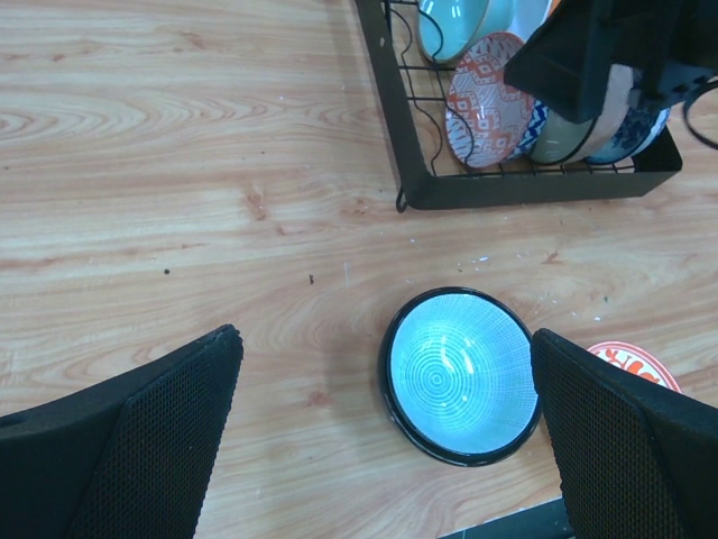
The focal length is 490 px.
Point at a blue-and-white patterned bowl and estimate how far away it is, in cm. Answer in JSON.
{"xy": [644, 124], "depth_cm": 43.9}
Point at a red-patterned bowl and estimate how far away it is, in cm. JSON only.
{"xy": [488, 107], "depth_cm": 43.8}
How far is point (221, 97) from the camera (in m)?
0.44
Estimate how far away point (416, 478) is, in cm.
36.3
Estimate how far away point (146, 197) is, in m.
0.39
